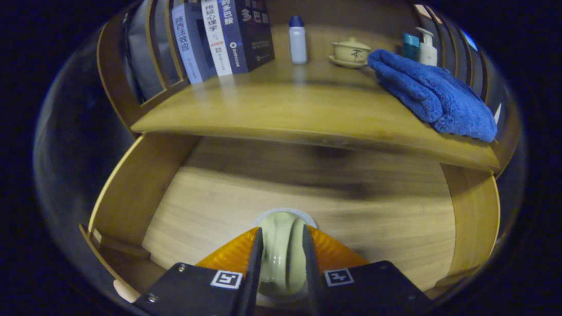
Distance of the lidded tea bowl at pixel (x=352, y=51) relative to the pale ceramic cup at pixel (x=281, y=249) in cm? A rough figure will do.
around 35 centimetres
Checking: how far is the lidded tea bowl at pixel (x=352, y=51) from my camera right now in cm? A rough figure will do.
around 22 centimetres
As seen in the photo, which lies farther from the camera: the spot at (x=239, y=269) or the worktop at pixel (x=269, y=113)?
the worktop at pixel (x=269, y=113)
